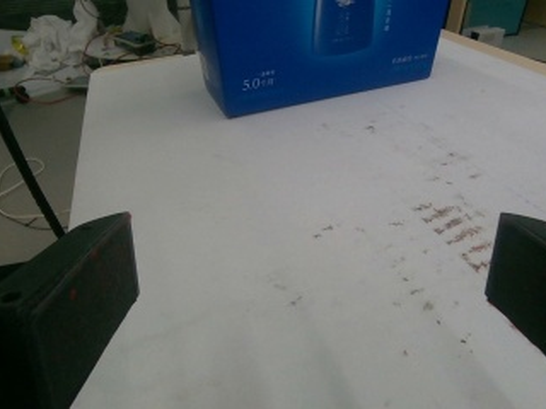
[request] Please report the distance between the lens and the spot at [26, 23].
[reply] 2.80 metres.
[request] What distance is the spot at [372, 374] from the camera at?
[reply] 0.18 metres.
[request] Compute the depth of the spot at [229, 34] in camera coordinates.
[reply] 0.36 metres.
